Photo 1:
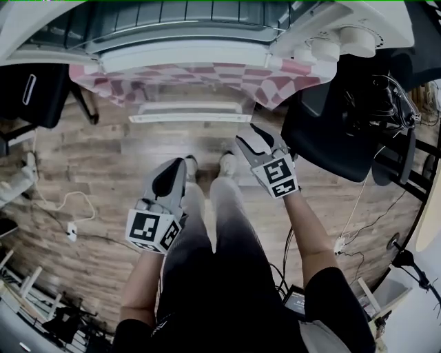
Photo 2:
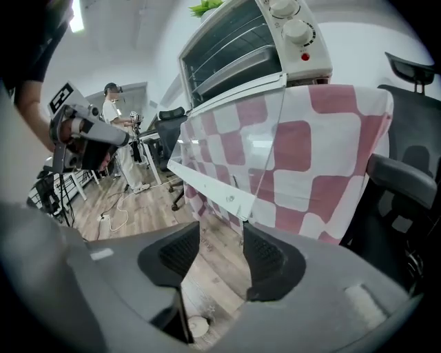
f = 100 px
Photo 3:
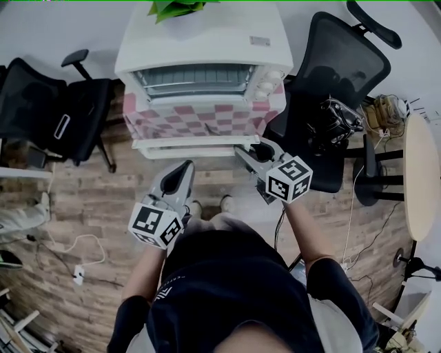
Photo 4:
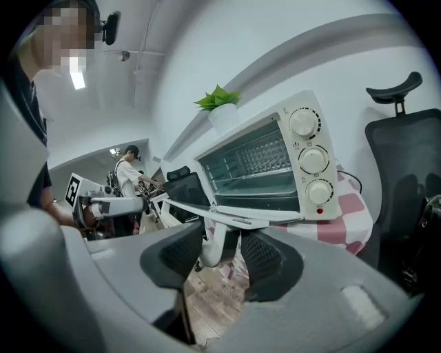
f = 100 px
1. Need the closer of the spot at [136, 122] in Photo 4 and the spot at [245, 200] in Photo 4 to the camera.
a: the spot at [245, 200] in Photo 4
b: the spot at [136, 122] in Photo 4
a: the spot at [245, 200] in Photo 4
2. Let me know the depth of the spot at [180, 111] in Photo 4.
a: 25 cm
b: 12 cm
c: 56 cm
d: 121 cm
d: 121 cm
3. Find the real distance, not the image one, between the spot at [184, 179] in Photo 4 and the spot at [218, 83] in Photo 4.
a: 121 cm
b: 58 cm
a: 121 cm
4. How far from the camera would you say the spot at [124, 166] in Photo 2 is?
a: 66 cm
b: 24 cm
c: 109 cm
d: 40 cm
c: 109 cm
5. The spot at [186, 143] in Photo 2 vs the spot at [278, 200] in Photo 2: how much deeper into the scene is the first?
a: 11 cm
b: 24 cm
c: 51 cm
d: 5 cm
b: 24 cm
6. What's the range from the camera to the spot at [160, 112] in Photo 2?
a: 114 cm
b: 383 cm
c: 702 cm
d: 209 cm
a: 114 cm
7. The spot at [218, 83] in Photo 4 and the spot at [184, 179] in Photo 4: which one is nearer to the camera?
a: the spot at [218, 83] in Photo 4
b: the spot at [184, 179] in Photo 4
a: the spot at [218, 83] in Photo 4
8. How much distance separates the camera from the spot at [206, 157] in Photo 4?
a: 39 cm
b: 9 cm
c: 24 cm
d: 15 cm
a: 39 cm
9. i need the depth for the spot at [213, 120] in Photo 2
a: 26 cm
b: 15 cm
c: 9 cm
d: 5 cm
a: 26 cm
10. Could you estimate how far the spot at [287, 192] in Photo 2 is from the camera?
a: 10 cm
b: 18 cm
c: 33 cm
b: 18 cm
